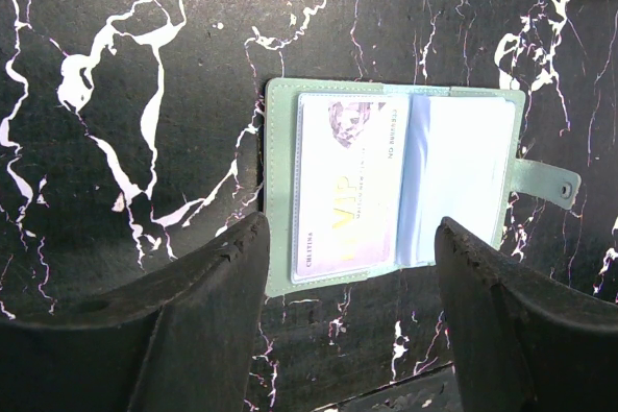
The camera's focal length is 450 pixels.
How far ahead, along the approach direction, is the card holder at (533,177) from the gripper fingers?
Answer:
9.8 centimeters.
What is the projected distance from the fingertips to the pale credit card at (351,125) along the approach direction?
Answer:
7.3 centimeters.
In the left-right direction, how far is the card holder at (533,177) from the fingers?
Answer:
11.4 centimeters right.
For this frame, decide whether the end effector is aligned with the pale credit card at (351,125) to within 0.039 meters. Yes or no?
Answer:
Yes.
